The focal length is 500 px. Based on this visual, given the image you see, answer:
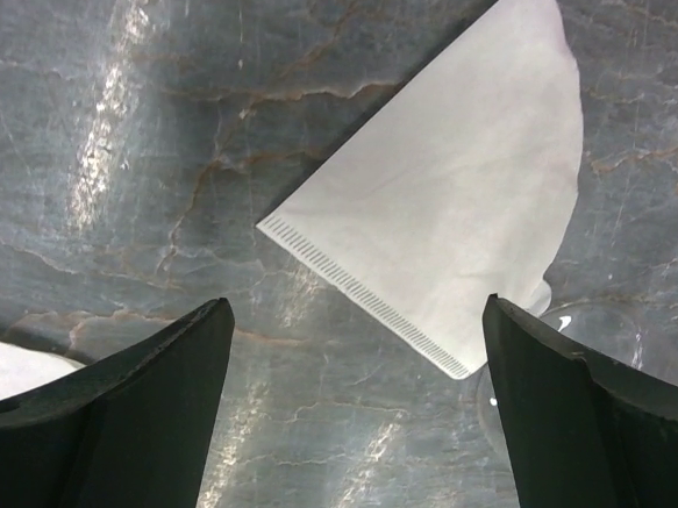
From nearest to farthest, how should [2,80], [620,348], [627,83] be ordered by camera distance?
[2,80] → [627,83] → [620,348]

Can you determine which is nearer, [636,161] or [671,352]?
[636,161]

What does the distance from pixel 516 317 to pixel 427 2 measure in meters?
0.10

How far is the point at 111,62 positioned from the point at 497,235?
0.455 feet

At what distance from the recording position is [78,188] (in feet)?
0.51

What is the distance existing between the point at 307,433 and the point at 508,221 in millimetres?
124

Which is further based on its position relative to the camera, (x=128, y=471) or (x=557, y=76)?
(x=557, y=76)

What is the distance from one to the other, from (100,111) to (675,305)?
0.803ft

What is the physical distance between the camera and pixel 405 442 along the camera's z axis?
0.23 m

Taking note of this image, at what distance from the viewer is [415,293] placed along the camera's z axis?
0.19 meters

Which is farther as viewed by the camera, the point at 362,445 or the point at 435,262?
the point at 362,445

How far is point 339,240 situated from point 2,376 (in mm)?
126

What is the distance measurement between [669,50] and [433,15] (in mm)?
87

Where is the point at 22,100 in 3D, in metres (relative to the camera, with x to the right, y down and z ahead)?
(-0.088, -0.043, 0.142)

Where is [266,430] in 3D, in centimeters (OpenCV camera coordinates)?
(-3.0, 7.5, 21.6)

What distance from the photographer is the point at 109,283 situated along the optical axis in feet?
0.57

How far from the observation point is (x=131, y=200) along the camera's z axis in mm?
160

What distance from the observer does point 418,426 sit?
23.0 cm

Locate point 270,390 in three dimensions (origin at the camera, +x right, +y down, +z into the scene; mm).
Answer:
(-28, 55, 206)

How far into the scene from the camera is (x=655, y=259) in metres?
0.21

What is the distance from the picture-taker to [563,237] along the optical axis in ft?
0.63

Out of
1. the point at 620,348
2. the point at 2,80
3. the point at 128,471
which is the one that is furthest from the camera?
the point at 620,348

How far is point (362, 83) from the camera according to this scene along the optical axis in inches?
6.10
